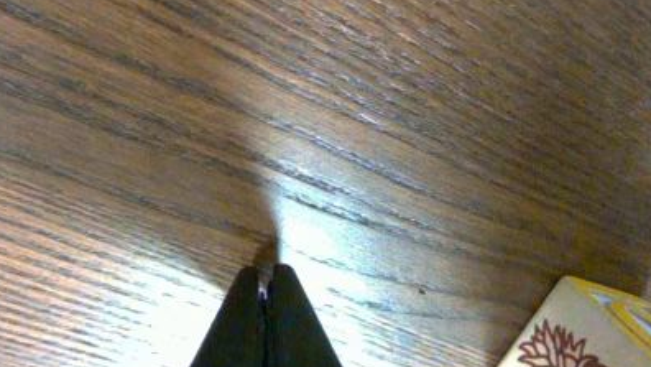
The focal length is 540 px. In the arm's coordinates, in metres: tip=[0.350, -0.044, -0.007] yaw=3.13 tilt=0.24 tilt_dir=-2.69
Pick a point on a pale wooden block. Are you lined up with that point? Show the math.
Pale wooden block: pixel (600, 349)
Spot straight below the gripper: (261, 277)
Error right in the picture ≈ 0.066 m
Error up in the picture ≈ -0.017 m
Picture right, in the arm's axes = (cos(yaw), sin(yaw)) = (cos(3.13), sin(3.13)) = (-1.000, 0.012)
Picture up, in the arm's axes = (-sin(yaw), cos(yaw)) = (-0.012, -1.000)
Move = error right * picture right + error up * picture up = 0.066 * (-1.000, 0.012) + (-0.017) * (-0.012, -1.000) = (-0.066, 0.018) m
Goal = tip + move = (0.350, -0.044) + (-0.066, 0.018) = (0.284, -0.026) m
Distance to move = sqrt((-0.066)^2 + 0.018^2) = 0.068 m
Lined up (within 0.02 m)? 0.068 >= 0.02, so no
